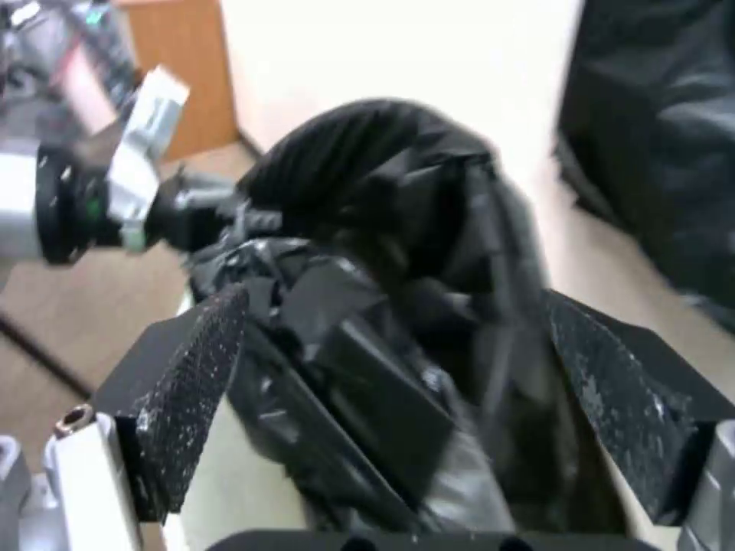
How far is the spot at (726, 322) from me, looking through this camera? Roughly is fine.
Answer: 299 mm
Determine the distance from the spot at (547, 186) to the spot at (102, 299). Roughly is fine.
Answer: 1099 mm
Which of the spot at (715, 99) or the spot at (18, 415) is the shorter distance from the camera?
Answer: the spot at (715, 99)
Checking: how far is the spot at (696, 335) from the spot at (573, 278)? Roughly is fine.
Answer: 145 mm
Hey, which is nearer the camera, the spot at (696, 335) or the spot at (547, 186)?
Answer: the spot at (696, 335)
